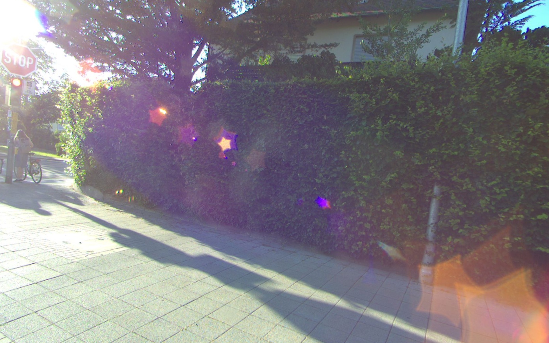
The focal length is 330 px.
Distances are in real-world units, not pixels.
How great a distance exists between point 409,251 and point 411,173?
1.11 metres

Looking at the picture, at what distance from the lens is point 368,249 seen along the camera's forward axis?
17.4 feet

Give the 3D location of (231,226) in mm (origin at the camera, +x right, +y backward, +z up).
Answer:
(-874, -6624, -1064)

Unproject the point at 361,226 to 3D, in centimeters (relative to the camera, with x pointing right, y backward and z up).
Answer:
(138, -533, -84)

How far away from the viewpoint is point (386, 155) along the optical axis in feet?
16.8

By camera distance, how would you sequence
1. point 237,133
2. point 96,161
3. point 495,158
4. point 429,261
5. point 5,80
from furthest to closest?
point 5,80
point 96,161
point 237,133
point 429,261
point 495,158

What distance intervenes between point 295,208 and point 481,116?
3.00m

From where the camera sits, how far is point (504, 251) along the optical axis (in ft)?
14.7

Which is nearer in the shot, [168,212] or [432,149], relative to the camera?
[432,149]

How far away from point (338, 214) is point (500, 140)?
7.83 ft

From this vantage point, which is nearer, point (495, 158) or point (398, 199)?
point (495, 158)

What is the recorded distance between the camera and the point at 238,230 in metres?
6.51

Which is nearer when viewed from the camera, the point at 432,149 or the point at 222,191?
the point at 432,149

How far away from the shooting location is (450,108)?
186 inches

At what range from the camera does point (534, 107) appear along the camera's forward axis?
4.29 m

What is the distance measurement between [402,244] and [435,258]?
1.54 feet

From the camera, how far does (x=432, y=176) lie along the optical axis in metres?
4.88

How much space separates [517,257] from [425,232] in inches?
55.2

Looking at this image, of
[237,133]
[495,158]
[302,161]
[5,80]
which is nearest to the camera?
[495,158]

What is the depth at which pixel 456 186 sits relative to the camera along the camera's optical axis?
477 cm

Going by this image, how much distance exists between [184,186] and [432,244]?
5130mm

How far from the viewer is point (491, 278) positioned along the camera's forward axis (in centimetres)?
461

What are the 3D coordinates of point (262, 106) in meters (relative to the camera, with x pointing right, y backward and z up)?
(-0.22, -6.05, 1.13)
